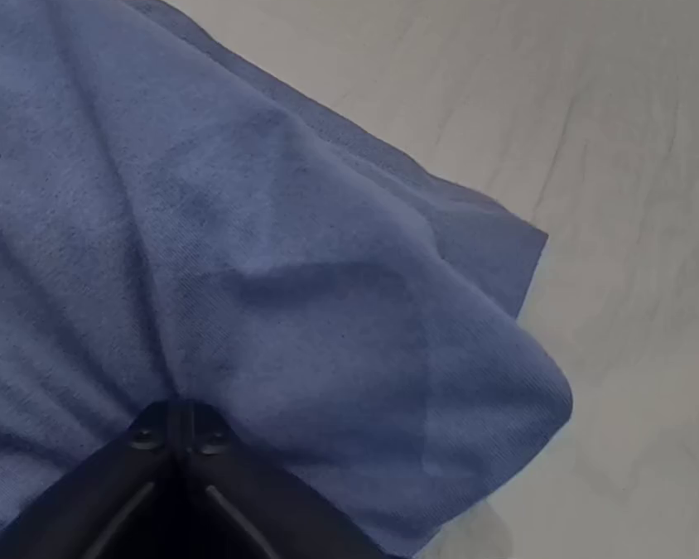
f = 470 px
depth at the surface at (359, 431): 115mm
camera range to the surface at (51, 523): 59mm
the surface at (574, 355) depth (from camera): 144mm
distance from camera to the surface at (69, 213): 102mm
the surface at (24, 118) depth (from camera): 104mm
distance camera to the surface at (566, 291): 151mm
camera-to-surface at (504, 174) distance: 162mm
